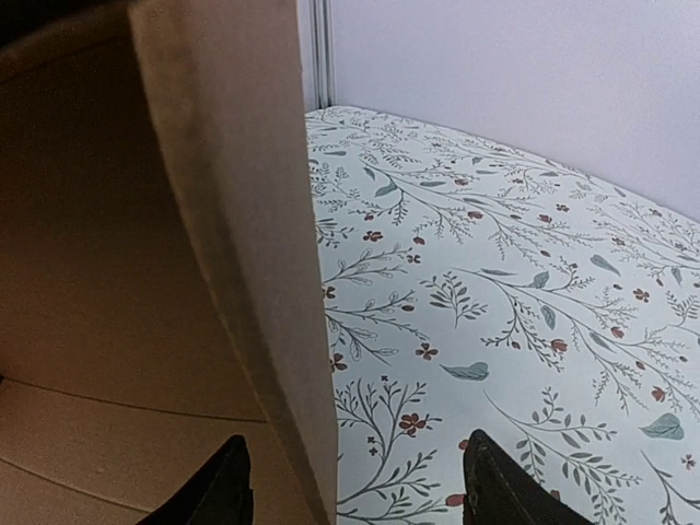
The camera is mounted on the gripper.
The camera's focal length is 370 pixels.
Guess how far pixel [594, 223] is from the lens. In m, please. A rough figure will do. Leave out the unit. -> 0.33
How far from the camera would you say pixel [232, 404] is in m? A rough figure will do. Leave out the unit. -> 0.16
How much distance separates the camera from pixel [671, 290] in m? A rough figure will do. Leave out the unit. -> 0.24
I'd like the distance from the camera to pixel [49, 364]. In m, please. A rough figure will do. Leave out the unit. -> 0.15
Estimate the distance between the camera and pixel [602, 115]. In m, please. A rough figure will do. Leave out the unit. -> 0.38
What's the z-distance of pixel [436, 27] from the camera in m? A rough figure will do. Leave out the unit. -> 0.50
Find the distance between pixel [602, 115] and pixel [49, 364]. In m, please. A rough figure will do. Leave out the unit. -> 0.59
